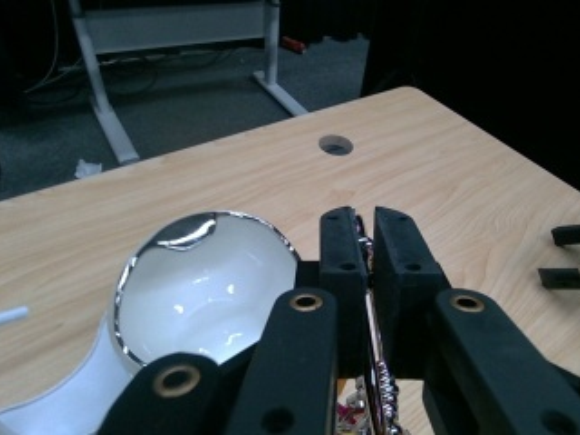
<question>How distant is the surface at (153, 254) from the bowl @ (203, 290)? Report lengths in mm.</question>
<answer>84</answer>
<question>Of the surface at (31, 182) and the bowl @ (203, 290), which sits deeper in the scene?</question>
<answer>surface at (31, 182)</answer>
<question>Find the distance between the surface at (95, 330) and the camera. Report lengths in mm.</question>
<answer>341</answer>
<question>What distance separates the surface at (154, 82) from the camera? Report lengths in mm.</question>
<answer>1861</answer>
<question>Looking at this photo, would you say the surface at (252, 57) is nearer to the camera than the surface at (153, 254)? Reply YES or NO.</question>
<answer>NO</answer>
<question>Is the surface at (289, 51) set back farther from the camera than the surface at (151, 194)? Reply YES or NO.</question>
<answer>YES</answer>
